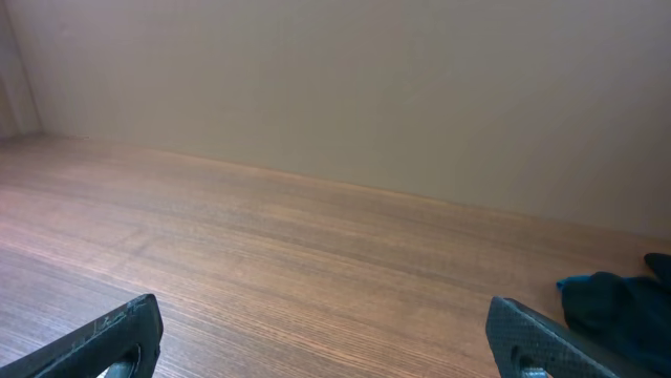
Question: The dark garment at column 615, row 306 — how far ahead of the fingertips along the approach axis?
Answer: 0.189 m

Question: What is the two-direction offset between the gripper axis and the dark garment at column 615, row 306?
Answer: 0.284 m to the right; 0.178 m down

